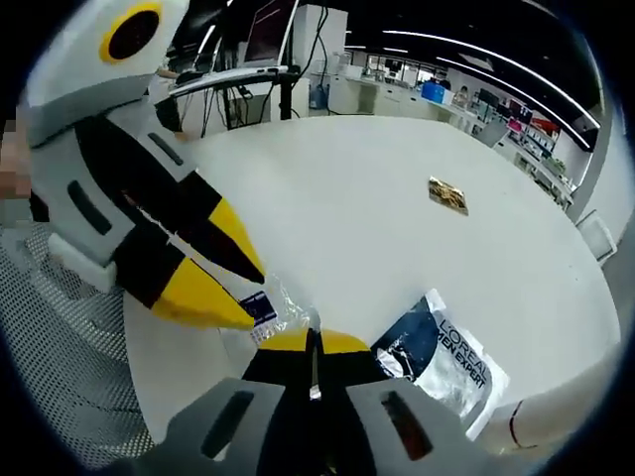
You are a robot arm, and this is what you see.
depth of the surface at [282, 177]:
10 inches
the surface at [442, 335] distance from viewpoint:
5 inches
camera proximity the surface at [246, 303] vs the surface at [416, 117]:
The surface at [246, 303]
